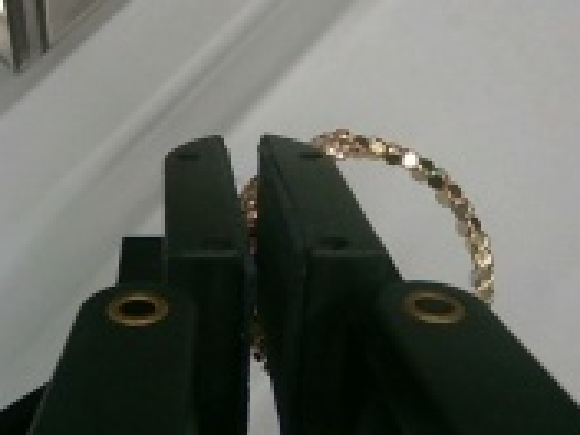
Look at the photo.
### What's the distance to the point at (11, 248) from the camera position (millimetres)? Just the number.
156

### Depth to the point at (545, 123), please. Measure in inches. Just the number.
7.8

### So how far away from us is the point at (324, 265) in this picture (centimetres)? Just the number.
8.4

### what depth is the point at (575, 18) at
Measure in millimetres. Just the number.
210

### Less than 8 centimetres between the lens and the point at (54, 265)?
no

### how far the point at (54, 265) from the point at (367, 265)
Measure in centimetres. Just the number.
9.5

